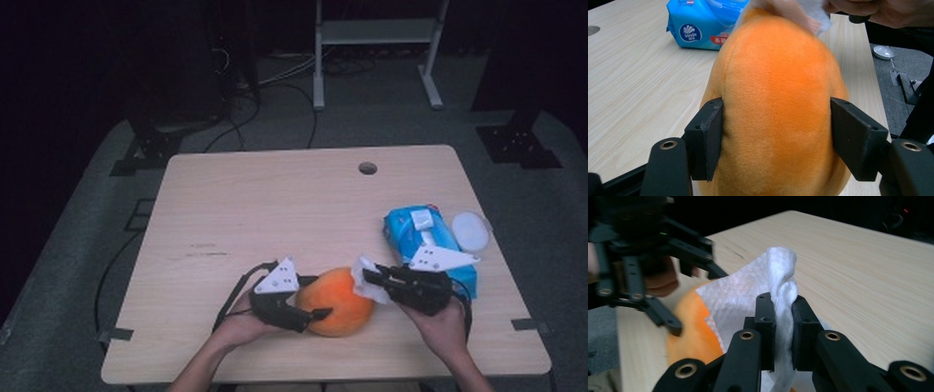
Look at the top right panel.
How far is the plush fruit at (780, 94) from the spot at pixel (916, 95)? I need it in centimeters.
142.9 cm
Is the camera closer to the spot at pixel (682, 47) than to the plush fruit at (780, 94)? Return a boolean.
false
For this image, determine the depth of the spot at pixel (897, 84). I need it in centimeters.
121.0 cm
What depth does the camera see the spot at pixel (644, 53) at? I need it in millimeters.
286 mm
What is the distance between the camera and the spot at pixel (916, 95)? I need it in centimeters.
112.0 cm
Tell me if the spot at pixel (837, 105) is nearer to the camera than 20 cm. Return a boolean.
true
